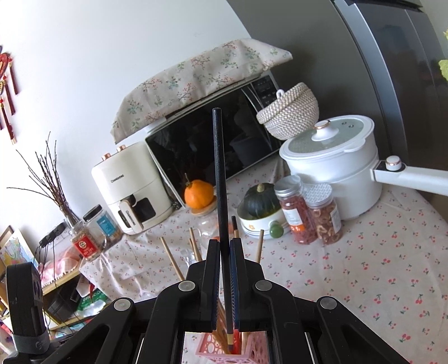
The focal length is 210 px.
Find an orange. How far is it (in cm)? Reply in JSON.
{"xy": [198, 193], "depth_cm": 52.5}
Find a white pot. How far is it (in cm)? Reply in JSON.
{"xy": [333, 174], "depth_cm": 36.1}
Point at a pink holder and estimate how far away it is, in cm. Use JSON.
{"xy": [202, 353], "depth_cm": 20.5}
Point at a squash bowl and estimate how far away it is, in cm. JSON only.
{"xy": [260, 216], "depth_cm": 49.6}
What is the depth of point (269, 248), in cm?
48.1
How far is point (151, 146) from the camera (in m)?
0.59
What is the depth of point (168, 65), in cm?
81.5
